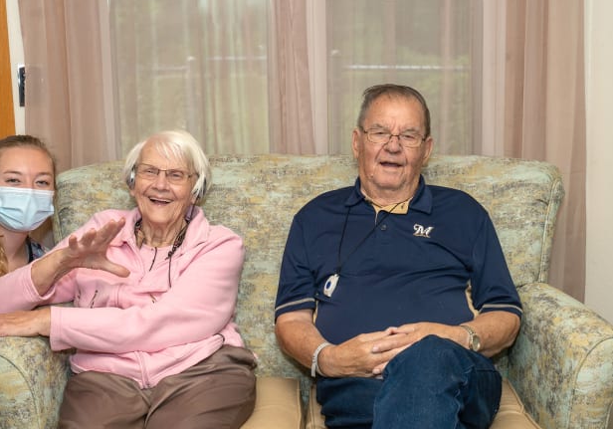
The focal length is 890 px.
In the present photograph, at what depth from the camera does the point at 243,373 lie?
2.25 meters

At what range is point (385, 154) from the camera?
2.42 meters

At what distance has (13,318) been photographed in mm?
2151

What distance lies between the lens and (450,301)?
2.33 m

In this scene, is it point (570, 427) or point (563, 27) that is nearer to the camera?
point (570, 427)

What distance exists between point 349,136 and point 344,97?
0.45 ft

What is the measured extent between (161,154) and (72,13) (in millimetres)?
945

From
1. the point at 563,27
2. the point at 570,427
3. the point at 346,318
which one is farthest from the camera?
the point at 563,27

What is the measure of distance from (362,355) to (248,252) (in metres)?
0.68

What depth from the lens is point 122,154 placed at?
124 inches

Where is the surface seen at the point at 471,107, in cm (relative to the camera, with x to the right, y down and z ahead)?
(57, -37, 308)

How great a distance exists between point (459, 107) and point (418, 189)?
2.26 feet

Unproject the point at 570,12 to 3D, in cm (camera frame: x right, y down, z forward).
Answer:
(88, -67, 296)

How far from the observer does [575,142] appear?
9.91 ft

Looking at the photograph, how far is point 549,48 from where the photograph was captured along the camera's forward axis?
298 cm

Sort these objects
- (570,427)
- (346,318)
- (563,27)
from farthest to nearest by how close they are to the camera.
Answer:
(563,27), (346,318), (570,427)

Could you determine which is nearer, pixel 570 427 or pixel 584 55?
pixel 570 427

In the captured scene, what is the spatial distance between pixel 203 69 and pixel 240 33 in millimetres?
175

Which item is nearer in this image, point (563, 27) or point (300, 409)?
point (300, 409)

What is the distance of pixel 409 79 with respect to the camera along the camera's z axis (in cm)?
308

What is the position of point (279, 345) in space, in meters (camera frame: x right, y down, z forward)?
(-0.08, 0.38, 2.58)

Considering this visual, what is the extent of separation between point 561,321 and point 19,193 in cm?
138

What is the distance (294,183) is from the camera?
8.84ft
